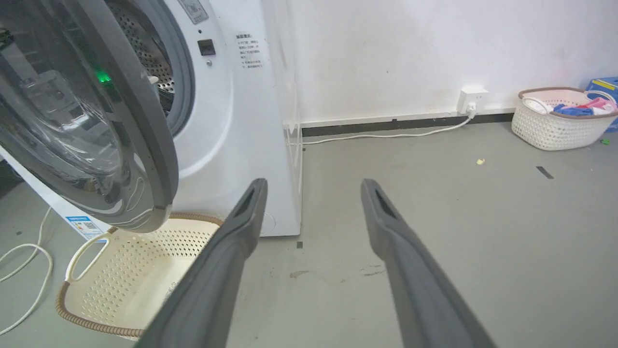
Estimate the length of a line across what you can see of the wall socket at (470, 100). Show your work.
True size ≈ 10.5 cm
Opposite edges: (459, 97), (484, 104)
Apparent size = √((484 - 459)² + (104 - 97)²) = 26 px
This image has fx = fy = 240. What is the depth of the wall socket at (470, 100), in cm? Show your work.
Depth = focal length · true size / apparent size = 240 · 10.5 / 26 = 96.9 cm
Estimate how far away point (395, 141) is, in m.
0.963
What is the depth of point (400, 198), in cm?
72.8
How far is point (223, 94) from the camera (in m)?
0.399
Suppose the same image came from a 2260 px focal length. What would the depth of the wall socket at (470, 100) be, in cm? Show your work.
Depth = focal length · true size / apparent size = 2260 · 10.5 / 26 = 912.7 cm
